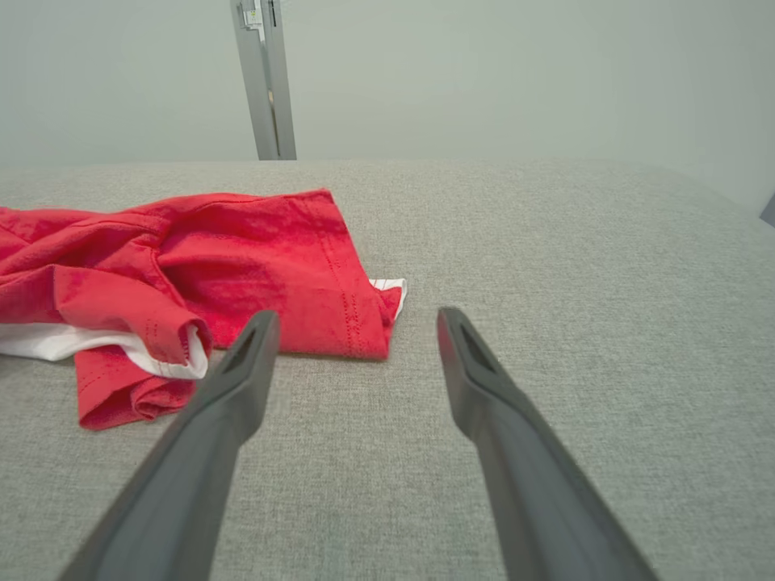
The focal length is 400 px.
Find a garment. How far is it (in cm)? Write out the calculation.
Pixel: (133, 287)
Edges: (114, 213), (117, 423)
Span in pixels = √((117 - 114)² + (423 - 213)²) = 210 px
Real span ≈ 11.0 cm
Depth = focal length × real span / span in pixels = 400 × 11.0 / 210 = 21.0 cm
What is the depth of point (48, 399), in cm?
20.0
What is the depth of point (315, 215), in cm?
23.3
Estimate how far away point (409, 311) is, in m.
0.24
